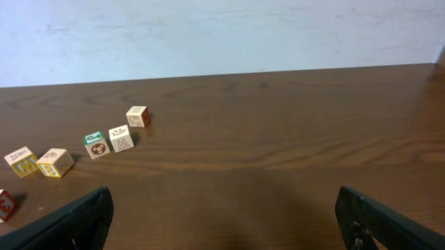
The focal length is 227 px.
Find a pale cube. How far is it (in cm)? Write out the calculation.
Location: (122, 137)
Edges: (117, 127), (124, 149)
Apparent size = √((124 − 117)² + (149 − 127)²) = 23 px
Actual size ≈ 3.8 cm
Distance from the camera = focal length × actual size ÷ apparent size = 227 × 3.8 ÷ 23 = 37.5 cm
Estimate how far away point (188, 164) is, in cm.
33.6
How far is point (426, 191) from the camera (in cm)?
27.0
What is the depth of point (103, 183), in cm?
31.7
